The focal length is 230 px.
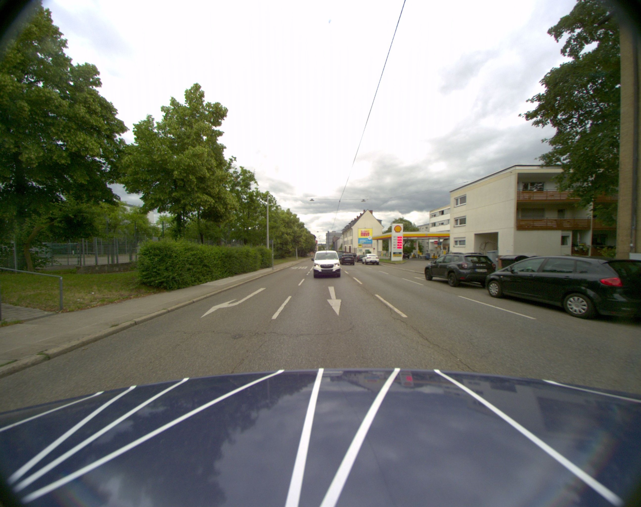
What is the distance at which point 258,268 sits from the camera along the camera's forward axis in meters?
21.0

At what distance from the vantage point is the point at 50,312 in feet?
19.7

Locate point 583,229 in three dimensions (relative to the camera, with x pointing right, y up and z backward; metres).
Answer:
(24.90, 2.49, -21.44)

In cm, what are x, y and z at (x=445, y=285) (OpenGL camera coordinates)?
(691, -162, -1257)

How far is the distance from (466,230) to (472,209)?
2.64 meters

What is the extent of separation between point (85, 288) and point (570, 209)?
3746 cm

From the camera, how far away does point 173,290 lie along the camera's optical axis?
30.4 ft

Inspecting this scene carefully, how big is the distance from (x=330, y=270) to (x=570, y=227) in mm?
24272

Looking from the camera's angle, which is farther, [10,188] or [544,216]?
[544,216]

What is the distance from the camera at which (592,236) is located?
2317 centimetres

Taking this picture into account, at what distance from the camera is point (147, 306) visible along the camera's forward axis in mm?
7231

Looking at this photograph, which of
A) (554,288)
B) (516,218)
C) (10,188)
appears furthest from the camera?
(516,218)

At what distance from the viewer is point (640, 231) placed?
7360 mm

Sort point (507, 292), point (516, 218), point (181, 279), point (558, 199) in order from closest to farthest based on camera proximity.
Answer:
point (507, 292)
point (181, 279)
point (516, 218)
point (558, 199)

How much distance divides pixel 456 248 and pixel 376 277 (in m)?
20.5

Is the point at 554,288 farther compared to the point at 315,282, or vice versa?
the point at 315,282

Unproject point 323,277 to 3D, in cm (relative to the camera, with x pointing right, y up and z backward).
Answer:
(11, -153, -1628)

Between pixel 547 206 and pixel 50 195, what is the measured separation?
39.0 m

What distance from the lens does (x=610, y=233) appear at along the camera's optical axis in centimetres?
2318

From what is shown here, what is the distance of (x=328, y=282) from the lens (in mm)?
13125

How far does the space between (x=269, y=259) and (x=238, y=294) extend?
15206 millimetres

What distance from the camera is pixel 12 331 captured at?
4.76m

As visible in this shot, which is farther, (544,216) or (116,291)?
(544,216)
